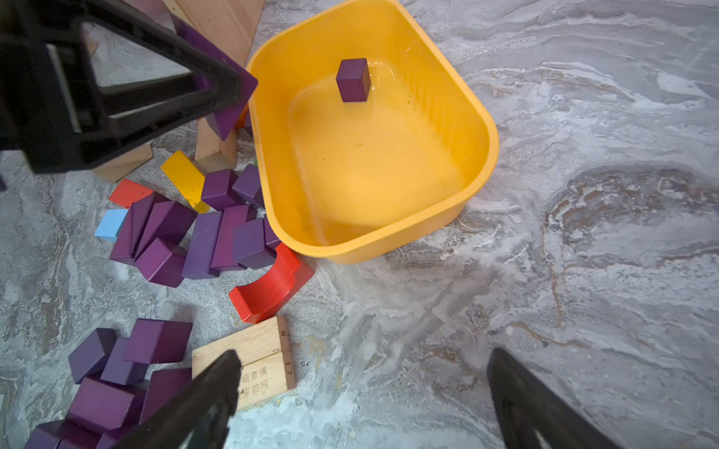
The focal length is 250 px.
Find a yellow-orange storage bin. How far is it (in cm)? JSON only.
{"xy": [373, 172], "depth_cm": 24.6}
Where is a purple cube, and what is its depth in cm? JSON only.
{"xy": [353, 73], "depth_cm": 26.5}
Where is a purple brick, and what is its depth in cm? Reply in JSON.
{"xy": [88, 357], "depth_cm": 22.1}
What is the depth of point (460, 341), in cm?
17.8
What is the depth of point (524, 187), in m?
0.211
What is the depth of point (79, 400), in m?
0.207
